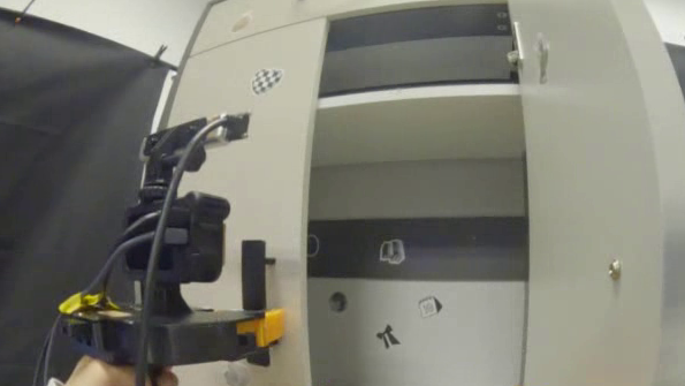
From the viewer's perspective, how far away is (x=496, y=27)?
1.446ft

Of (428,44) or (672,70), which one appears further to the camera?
(428,44)

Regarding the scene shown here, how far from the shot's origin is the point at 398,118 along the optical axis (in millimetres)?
457

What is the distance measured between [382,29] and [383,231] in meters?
0.404

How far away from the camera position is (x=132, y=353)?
200 millimetres

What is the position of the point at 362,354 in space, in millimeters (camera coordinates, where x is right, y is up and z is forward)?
(28, -356, 660)

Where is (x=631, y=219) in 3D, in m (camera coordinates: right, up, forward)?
(0.091, -0.006, 0.091)

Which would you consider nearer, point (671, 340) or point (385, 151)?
point (671, 340)

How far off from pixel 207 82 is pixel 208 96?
1.36 inches

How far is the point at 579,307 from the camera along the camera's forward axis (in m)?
0.141

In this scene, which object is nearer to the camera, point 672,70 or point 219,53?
point 672,70

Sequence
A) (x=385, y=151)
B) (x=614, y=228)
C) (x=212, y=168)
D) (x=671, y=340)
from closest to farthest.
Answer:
(x=671, y=340)
(x=614, y=228)
(x=212, y=168)
(x=385, y=151)

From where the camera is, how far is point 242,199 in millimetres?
435

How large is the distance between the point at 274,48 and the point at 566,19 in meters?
0.424

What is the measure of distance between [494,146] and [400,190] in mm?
210

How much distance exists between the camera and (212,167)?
0.470m

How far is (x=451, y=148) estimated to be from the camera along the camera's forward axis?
552mm

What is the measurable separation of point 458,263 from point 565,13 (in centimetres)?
53.7

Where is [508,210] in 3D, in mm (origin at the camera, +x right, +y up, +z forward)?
(281, -28, 583)

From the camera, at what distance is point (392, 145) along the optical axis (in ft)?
1.893

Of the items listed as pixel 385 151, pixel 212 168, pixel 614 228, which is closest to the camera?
pixel 614 228

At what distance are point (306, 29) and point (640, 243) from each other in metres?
0.509

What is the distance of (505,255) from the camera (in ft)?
1.889
